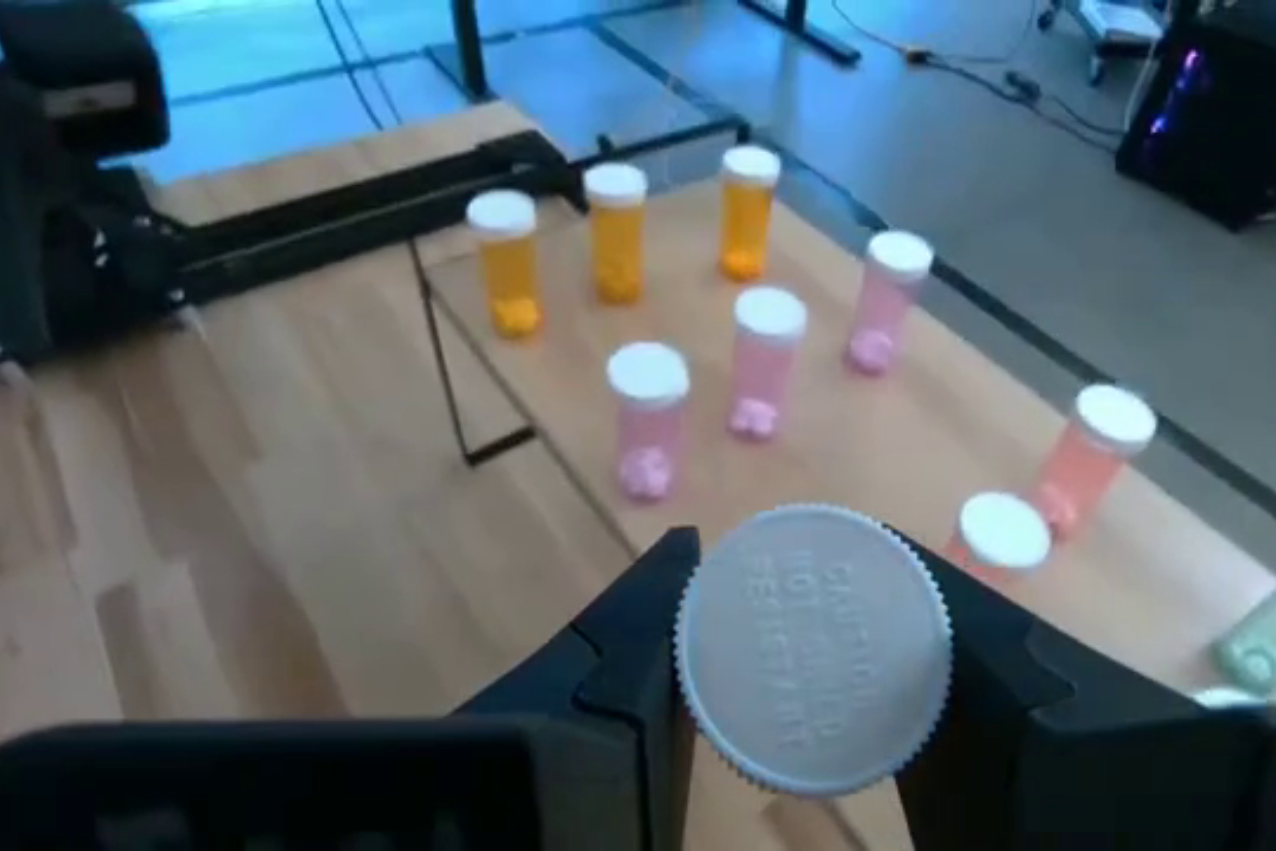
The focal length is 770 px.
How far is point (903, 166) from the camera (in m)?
2.38
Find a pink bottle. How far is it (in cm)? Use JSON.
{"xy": [771, 310], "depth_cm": 27.9}
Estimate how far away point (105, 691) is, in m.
0.37
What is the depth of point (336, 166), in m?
0.69
